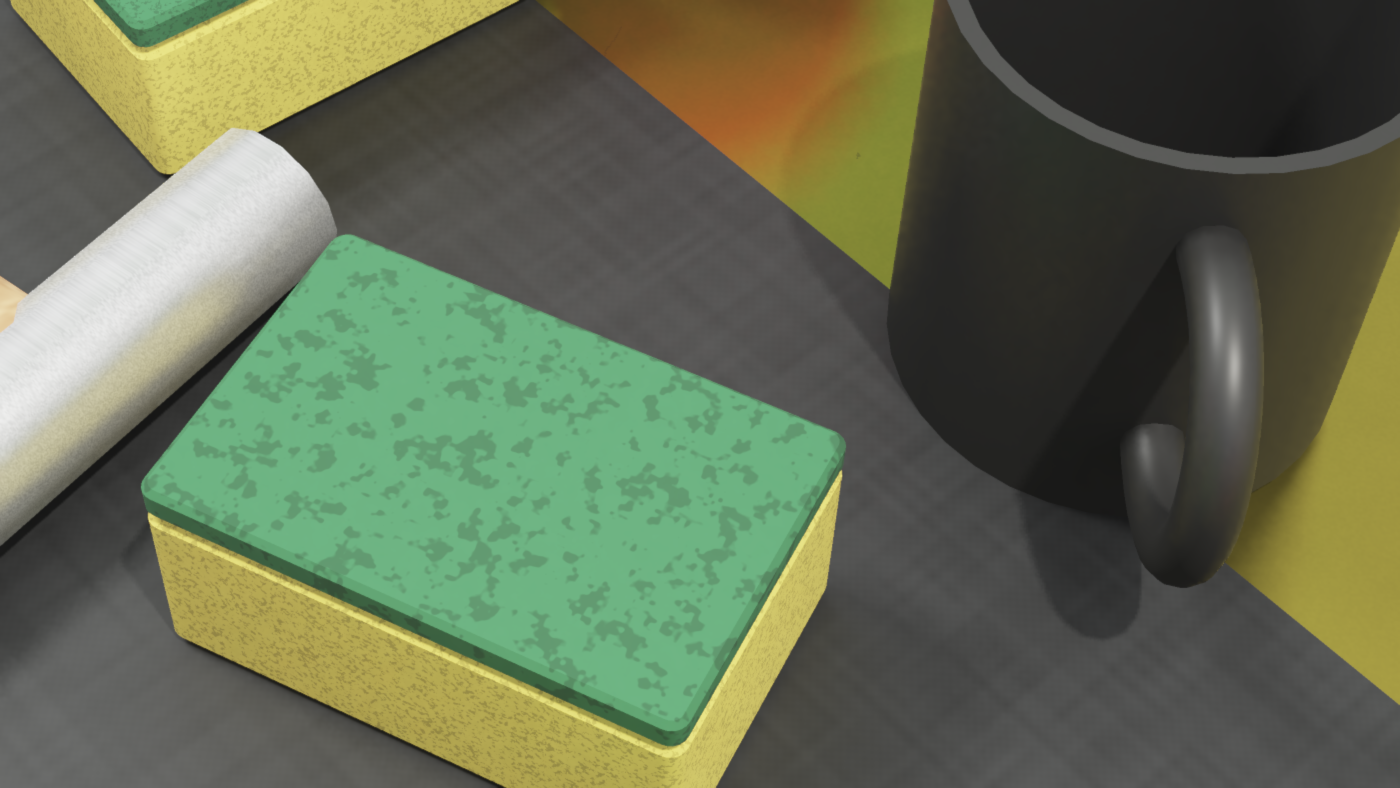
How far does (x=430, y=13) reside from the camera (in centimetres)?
44.9

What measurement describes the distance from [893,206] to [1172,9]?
62 millimetres

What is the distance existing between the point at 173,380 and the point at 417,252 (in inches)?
2.10

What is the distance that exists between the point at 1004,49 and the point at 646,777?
5.56 inches

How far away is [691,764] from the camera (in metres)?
0.34

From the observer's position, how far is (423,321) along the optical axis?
366 millimetres

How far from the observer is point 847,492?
398 mm

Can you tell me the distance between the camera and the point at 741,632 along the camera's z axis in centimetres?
33.6

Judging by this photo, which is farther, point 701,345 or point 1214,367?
point 701,345

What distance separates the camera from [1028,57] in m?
0.41

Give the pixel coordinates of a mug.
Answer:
(1130, 233)

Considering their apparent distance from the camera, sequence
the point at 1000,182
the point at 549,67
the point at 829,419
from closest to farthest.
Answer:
the point at 1000,182
the point at 829,419
the point at 549,67

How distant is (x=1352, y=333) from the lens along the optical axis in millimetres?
385

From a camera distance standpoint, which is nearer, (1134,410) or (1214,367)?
(1214,367)

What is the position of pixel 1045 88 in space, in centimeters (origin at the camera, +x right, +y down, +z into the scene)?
(5.9, -5.2, 42.1)

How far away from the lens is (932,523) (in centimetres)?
39.5

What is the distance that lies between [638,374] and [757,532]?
0.107 ft

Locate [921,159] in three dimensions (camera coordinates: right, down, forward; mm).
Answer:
(34, -36, 379)
